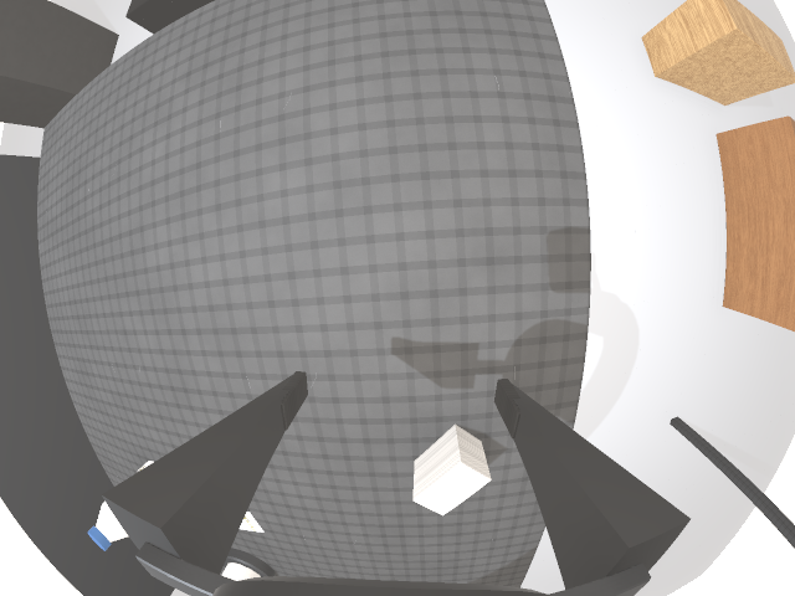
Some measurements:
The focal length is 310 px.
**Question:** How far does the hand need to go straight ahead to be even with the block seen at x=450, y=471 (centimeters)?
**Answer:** Close to 3.6 centimeters.

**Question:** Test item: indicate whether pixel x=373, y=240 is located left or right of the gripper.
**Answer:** Left.

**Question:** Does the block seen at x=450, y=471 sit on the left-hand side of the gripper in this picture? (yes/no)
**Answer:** No

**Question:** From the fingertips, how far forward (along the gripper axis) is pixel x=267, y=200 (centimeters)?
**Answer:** 9.1 centimeters or so.

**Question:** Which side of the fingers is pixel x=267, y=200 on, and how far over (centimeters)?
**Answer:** My estimate is 10.3 centimeters to the left.

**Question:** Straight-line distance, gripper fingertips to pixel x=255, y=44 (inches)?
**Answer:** 11.7 inches away.

